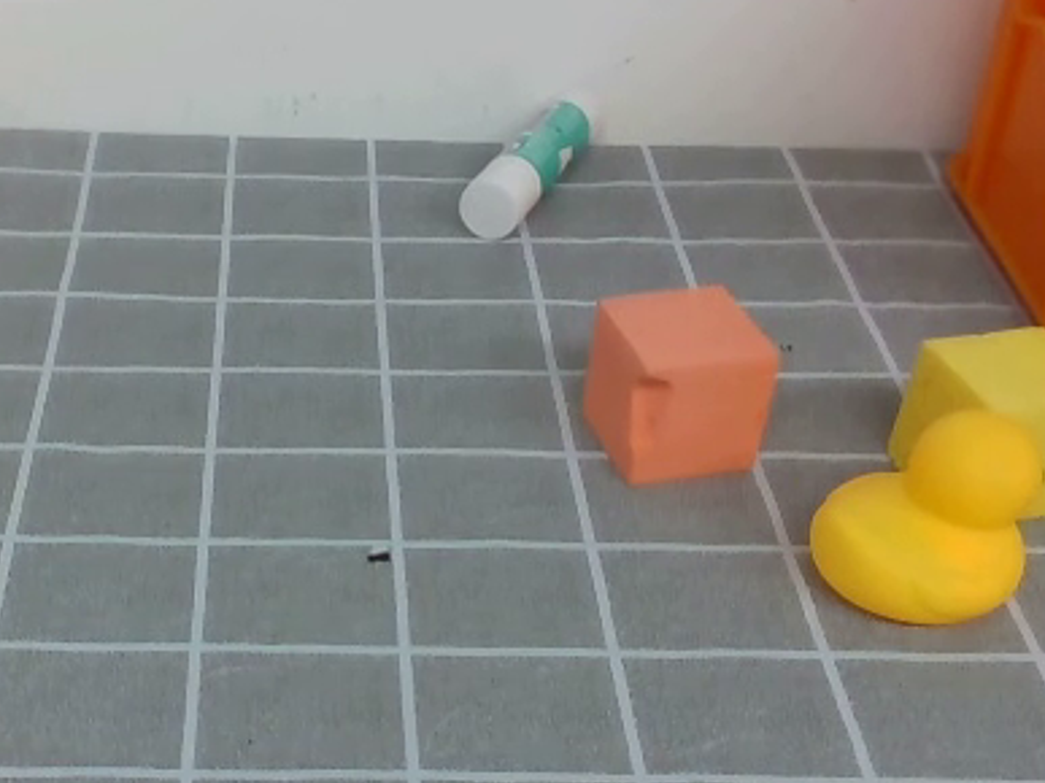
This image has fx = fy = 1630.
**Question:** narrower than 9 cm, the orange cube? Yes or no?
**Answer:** yes

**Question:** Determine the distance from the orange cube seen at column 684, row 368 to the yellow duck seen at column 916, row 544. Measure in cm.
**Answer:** approximately 7 cm

